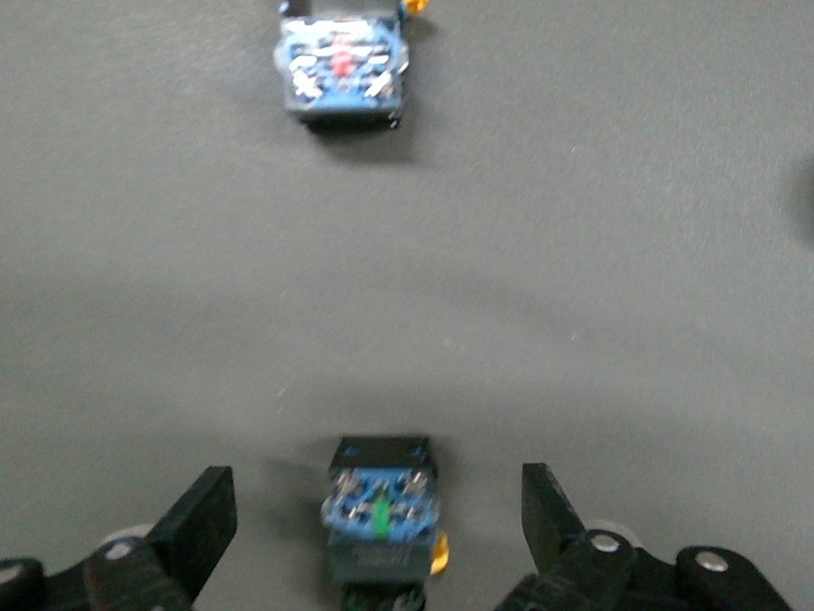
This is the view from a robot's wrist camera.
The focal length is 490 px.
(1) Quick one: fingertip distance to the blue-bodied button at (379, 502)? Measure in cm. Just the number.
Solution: 1.2
